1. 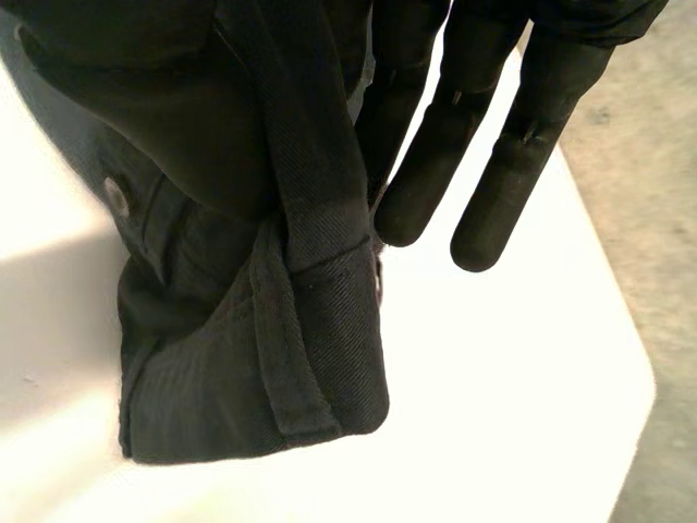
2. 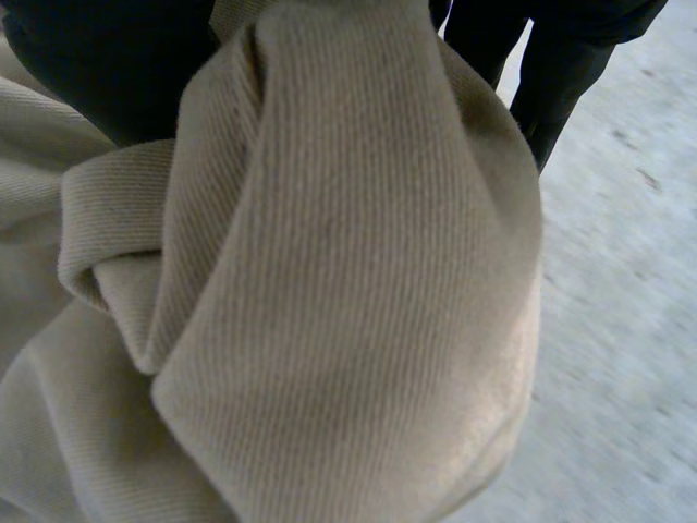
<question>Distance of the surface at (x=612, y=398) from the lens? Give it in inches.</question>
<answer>19.0 inches</answer>
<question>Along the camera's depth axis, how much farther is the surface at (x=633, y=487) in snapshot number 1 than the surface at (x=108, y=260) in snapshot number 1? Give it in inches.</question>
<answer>21.6 inches</answer>
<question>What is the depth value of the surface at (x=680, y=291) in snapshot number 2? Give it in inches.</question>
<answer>20.8 inches</answer>
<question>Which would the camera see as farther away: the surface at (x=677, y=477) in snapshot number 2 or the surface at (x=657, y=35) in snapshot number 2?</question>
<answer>the surface at (x=657, y=35) in snapshot number 2</answer>
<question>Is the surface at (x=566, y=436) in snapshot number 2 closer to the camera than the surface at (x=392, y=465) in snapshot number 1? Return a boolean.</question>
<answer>false</answer>
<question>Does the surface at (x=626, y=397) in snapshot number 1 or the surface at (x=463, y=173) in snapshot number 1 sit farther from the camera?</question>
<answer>the surface at (x=626, y=397) in snapshot number 1</answer>
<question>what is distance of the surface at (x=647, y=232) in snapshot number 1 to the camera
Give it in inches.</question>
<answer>25.6 inches</answer>
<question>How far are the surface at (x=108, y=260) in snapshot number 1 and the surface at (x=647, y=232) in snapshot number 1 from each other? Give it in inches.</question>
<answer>28.6 inches</answer>
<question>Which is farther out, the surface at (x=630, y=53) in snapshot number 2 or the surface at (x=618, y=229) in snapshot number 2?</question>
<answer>the surface at (x=630, y=53) in snapshot number 2</answer>
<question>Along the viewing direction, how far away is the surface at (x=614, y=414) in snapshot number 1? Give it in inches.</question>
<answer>22.2 inches</answer>
